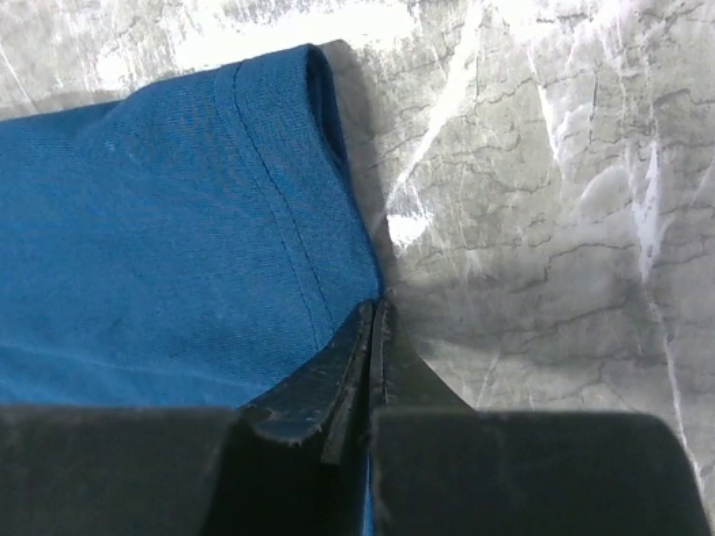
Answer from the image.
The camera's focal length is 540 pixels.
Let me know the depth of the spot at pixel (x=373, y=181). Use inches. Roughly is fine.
Close to 5 in.
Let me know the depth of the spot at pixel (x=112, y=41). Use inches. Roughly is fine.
Close to 6 in.
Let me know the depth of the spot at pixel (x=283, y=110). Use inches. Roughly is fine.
Close to 5 in.
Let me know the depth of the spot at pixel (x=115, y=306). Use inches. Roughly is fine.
Close to 8 in.
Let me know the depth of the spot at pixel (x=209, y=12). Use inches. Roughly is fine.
Close to 5 in.
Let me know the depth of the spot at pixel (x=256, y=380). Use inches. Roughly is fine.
Close to 7 in.
